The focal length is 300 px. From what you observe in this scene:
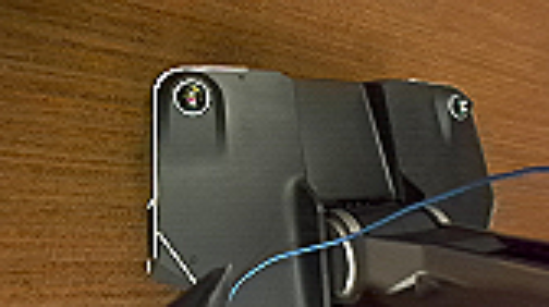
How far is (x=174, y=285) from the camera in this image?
0.401m

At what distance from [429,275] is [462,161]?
0.403m

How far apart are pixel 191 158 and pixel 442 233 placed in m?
0.342

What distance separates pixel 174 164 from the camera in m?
0.423

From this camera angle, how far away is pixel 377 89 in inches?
23.04

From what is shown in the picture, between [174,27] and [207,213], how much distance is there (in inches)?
15.31

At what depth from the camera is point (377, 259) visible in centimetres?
35.4

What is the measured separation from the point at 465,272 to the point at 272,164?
0.924 ft

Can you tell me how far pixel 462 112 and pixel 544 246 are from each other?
15.21 inches

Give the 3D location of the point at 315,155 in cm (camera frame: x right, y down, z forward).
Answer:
(7.2, 0.2, 52.3)

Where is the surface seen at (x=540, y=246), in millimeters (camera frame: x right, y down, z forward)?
(259, 90, 287)

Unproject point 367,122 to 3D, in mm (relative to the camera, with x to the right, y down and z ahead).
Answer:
(185, -62, 588)

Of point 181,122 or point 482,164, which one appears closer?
point 181,122

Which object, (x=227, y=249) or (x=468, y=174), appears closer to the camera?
(x=227, y=249)

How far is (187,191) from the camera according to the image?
42.0cm

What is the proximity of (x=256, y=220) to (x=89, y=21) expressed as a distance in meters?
0.517

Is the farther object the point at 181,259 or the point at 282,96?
the point at 282,96

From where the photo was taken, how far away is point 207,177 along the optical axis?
43.2 cm

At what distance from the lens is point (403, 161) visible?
0.543 meters

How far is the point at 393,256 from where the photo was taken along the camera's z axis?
0.341 meters

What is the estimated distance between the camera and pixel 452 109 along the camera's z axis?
605mm
